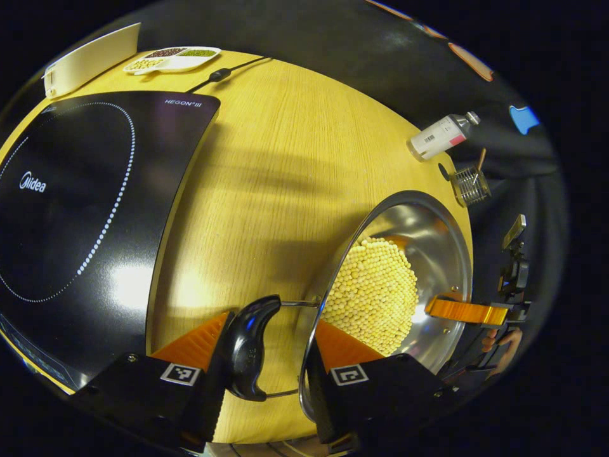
Please tell me the depth of the spot at pixel x=347, y=221 as seen from the camera. [cm]
approx. 21.2 cm
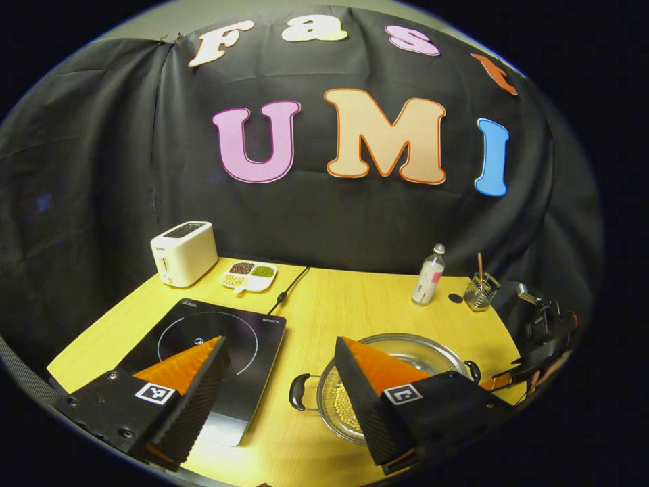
Please tell me the depth of the spot at pixel x=170, y=153 as seen from the camera. [cm]
approx. 57.2 cm
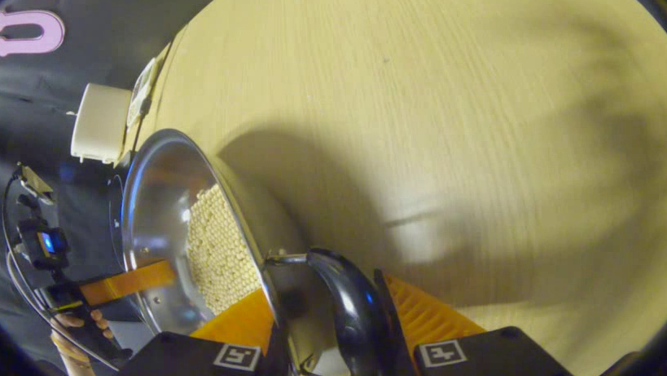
Please tell me the depth of the spot at pixel x=357, y=15 as seen from the camera. [cm]
approx. 16.8 cm
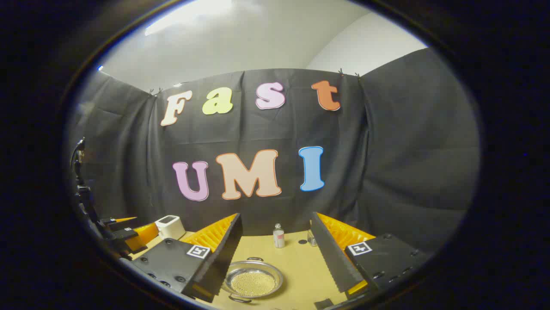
Please tell me the depth of the spot at pixel x=314, y=89 as seen from the camera. [cm]
approx. 87.6 cm
